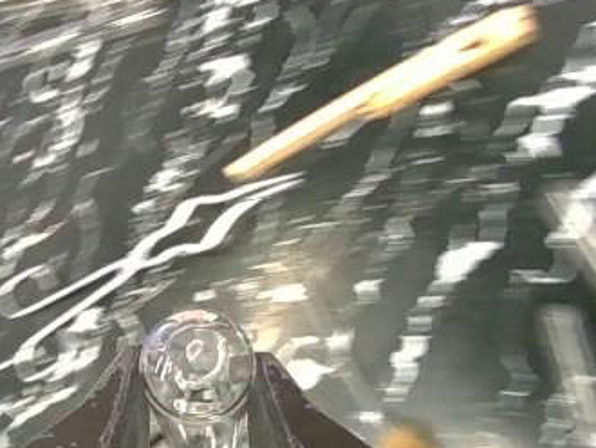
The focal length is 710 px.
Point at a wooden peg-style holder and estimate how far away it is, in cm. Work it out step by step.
Location: (502, 31)
Opposite edges: (225, 174), (535, 16)
Apparent span = √((535 - 225)² + (174 - 16)²) = 348 px
Physical span ≈ 19.3 cm
Distance from the camera = focal length × physical span / apparent span = 710 × 19.3 / 348 = 39.4 cm
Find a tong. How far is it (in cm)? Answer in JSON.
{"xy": [246, 197], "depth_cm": 43.8}
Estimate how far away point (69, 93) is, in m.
0.52
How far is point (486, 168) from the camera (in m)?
0.37
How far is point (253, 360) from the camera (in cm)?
13.2
